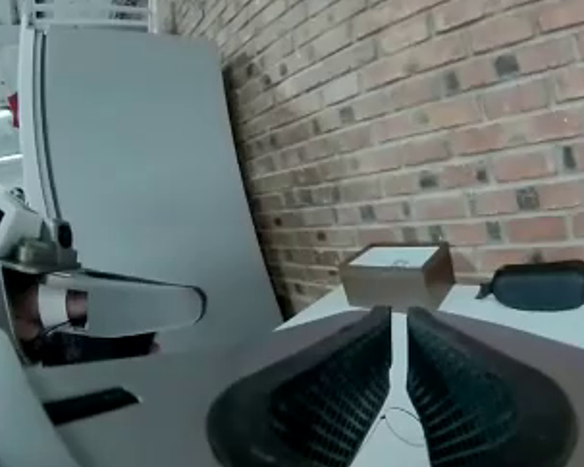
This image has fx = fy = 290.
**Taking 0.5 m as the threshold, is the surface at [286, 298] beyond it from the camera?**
yep

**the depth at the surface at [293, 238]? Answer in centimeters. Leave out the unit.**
92.6

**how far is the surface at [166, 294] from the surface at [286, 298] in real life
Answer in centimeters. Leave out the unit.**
91.1

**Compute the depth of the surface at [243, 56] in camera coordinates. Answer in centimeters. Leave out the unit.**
85.1

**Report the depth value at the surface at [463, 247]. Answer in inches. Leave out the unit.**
20.1

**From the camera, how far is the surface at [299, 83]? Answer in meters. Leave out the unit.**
0.700

